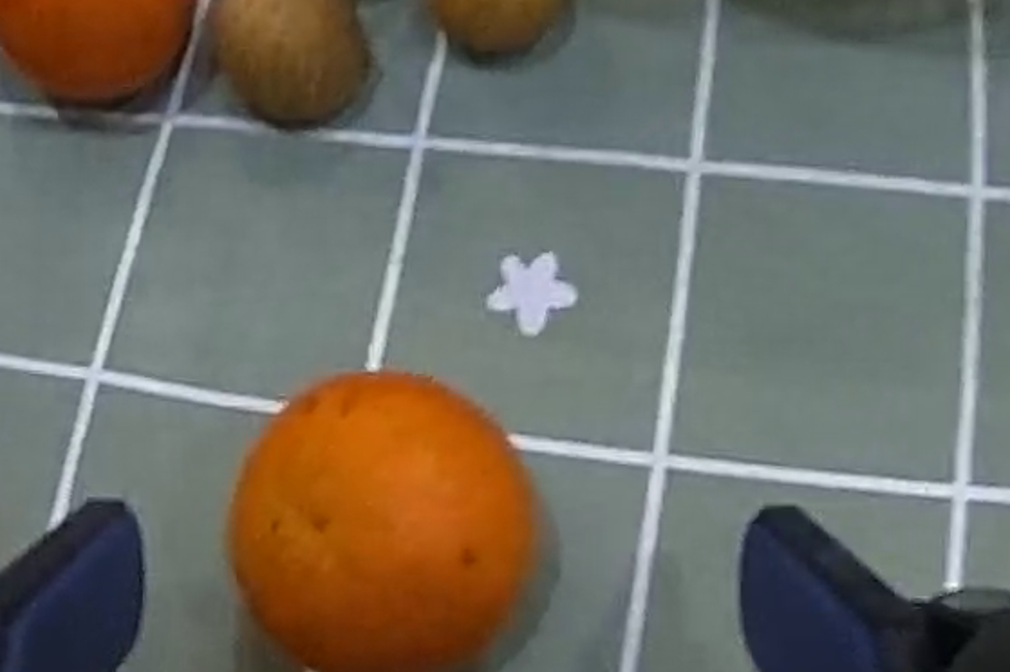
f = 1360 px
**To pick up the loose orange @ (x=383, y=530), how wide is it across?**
About 4.3 centimeters.

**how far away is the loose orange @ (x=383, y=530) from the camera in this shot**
That's 17.3 centimeters.

